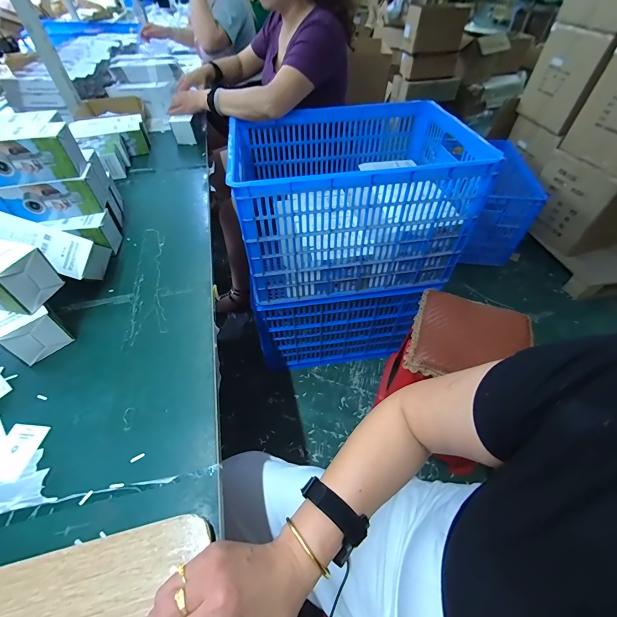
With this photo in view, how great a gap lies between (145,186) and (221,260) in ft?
2.885

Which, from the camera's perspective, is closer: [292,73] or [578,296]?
[292,73]

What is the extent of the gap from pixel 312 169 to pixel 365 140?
0.687 feet

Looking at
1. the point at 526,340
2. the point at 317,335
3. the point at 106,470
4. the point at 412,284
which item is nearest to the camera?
the point at 106,470

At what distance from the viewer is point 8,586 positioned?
28.1 centimetres

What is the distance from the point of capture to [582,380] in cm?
17.8

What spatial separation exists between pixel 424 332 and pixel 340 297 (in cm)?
29.4

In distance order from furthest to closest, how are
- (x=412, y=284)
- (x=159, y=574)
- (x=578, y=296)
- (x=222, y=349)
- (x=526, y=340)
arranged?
(x=578, y=296)
(x=222, y=349)
(x=412, y=284)
(x=526, y=340)
(x=159, y=574)

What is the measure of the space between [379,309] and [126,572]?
3.037ft

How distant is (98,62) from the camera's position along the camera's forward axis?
121.5 cm

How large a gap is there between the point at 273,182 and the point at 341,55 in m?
0.613

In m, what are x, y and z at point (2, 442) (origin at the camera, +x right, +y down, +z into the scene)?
(-0.386, 0.169, 0.377)

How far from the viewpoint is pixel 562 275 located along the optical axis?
1.652 meters

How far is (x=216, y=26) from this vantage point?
4.153ft

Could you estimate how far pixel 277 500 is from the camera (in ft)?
1.589

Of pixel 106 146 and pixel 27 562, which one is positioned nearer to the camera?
pixel 27 562

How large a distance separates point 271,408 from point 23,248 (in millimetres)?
916

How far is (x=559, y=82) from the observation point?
1566 millimetres

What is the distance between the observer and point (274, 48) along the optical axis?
1031mm

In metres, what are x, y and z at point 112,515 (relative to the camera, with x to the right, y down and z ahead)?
(-0.216, 0.229, 0.331)

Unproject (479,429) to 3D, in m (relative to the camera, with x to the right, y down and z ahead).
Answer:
(0.144, 0.101, 0.251)

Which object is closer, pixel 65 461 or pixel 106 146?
pixel 65 461

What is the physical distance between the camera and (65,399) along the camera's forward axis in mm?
418
